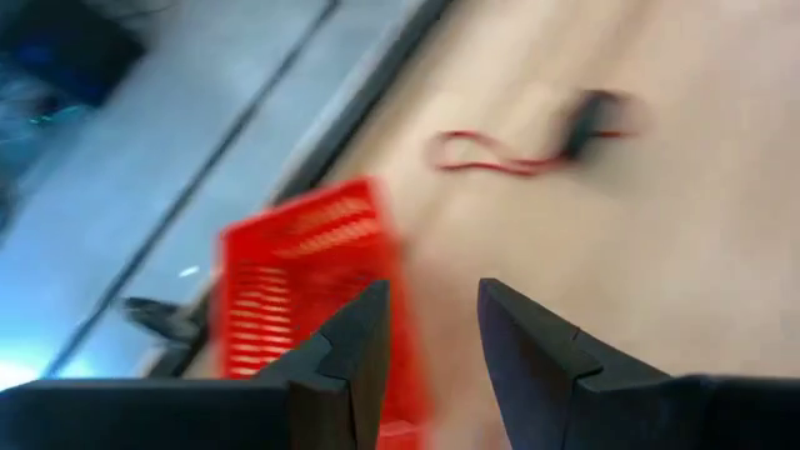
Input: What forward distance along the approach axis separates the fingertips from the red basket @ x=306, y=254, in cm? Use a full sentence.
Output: The approach-axis offset between the TCP and the red basket @ x=306, y=254 is 16.4 centimetres.
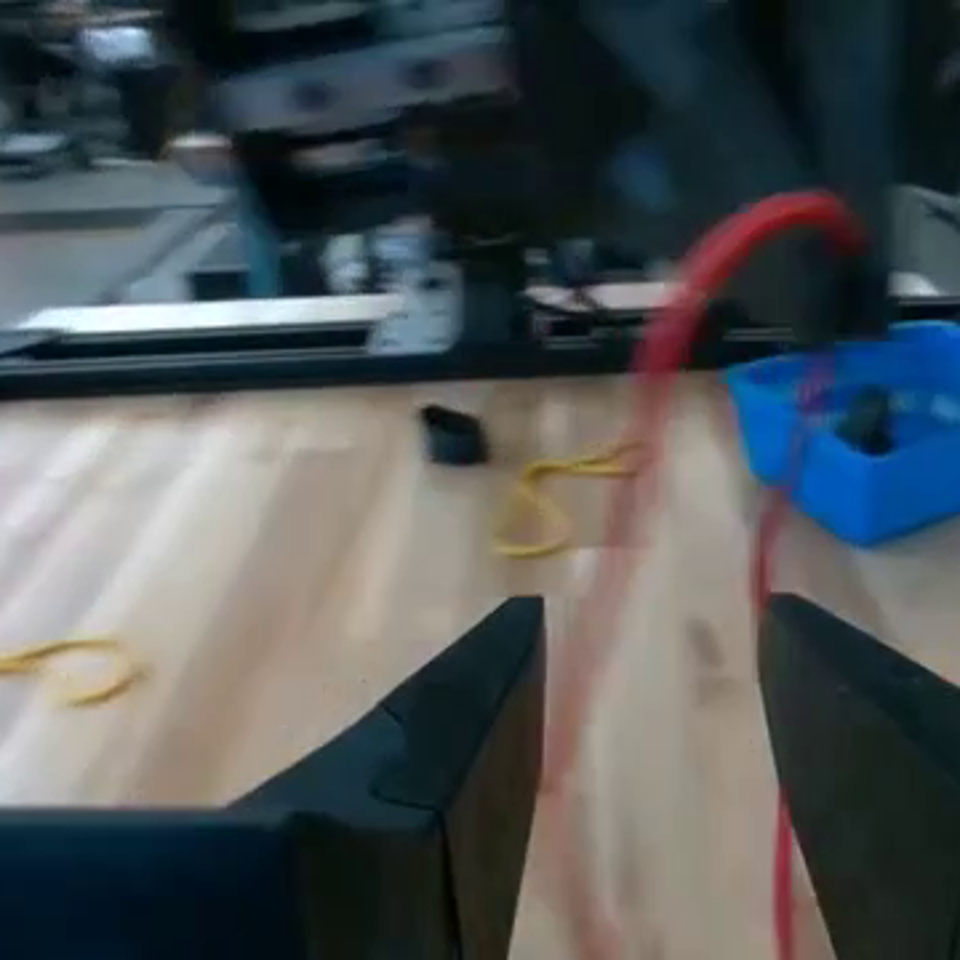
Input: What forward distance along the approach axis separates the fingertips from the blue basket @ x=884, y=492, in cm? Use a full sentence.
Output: The approach-axis offset between the TCP and the blue basket @ x=884, y=492 is 27.1 centimetres.
